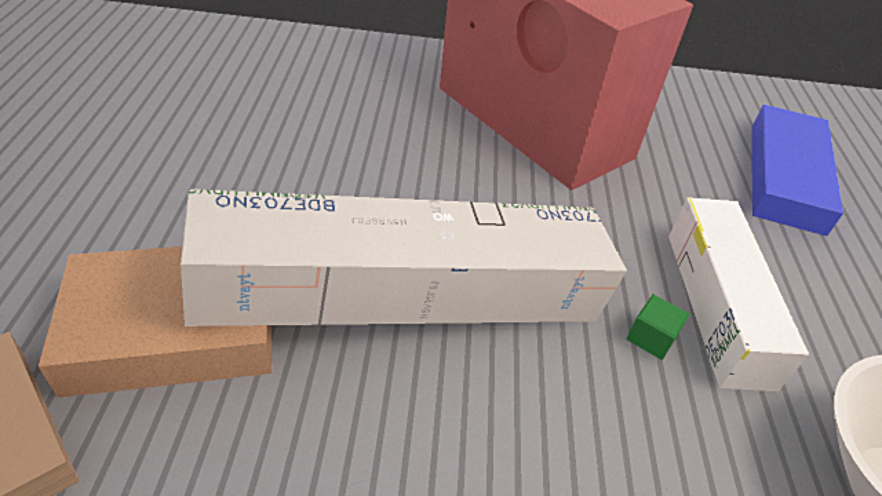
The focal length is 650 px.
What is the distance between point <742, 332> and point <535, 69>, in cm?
Approx. 23 centimetres
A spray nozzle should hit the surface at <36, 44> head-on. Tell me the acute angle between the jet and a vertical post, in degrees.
Approx. 0 degrees
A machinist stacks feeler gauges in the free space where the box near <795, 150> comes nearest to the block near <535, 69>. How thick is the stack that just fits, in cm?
Approx. 9 centimetres
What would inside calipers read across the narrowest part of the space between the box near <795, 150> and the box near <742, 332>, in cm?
Approx. 5 centimetres
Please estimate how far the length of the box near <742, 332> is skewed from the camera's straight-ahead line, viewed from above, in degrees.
Approx. 4 degrees
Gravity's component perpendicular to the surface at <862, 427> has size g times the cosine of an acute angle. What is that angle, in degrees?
Approx. 56 degrees
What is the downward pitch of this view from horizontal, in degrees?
Approx. 45 degrees
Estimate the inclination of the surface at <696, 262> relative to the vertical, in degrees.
Approx. 0 degrees
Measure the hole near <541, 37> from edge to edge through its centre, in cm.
Approx. 5 centimetres
